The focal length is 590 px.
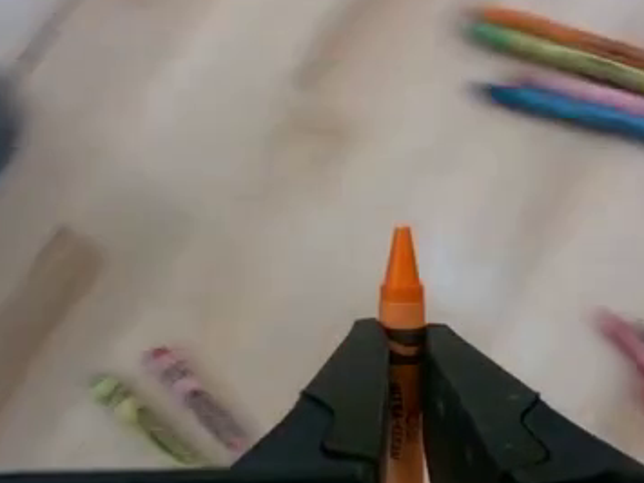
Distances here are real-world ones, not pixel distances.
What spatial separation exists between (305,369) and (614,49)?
180 mm

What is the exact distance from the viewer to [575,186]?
23.4cm

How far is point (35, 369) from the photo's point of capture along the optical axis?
228 mm

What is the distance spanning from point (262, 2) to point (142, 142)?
0.244 feet

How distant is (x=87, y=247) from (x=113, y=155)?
1.47 inches

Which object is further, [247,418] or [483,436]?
[247,418]

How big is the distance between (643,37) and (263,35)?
0.519 ft

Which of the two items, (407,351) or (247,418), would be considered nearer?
(407,351)

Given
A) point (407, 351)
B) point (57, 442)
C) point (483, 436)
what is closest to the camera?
point (483, 436)

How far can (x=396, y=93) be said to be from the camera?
0.237m

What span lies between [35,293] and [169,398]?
6.6 cm

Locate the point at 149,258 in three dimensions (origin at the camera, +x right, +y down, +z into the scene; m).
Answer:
(-0.067, 0.007, 0.232)

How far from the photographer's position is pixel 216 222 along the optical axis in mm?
233

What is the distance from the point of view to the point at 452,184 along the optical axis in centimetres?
23.4

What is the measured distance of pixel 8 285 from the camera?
0.231 m

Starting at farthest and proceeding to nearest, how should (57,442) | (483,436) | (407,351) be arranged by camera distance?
(57,442)
(407,351)
(483,436)

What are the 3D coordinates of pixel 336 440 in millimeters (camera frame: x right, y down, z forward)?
(2, 22, 64)

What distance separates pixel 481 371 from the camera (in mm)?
83

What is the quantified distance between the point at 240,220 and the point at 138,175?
44mm

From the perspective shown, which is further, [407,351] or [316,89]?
[316,89]

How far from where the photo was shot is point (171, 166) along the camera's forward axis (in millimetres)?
234

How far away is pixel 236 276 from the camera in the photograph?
0.758ft

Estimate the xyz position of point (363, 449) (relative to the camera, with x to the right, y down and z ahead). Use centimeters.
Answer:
(0.4, 2.2, 6.2)
